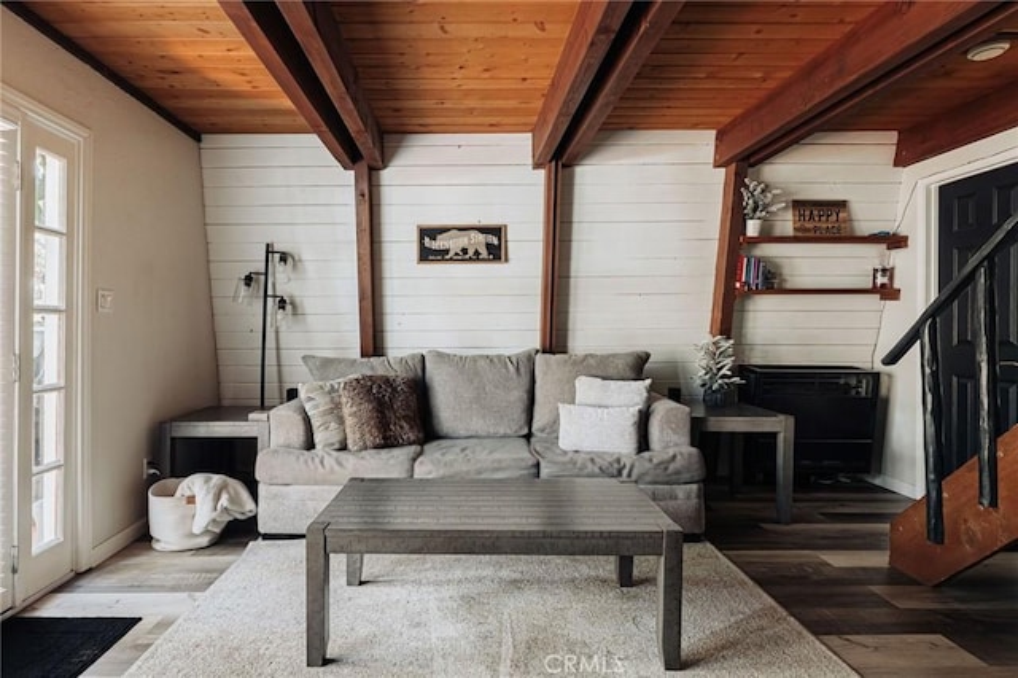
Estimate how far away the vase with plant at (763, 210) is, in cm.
399.2
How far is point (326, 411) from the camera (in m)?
3.24
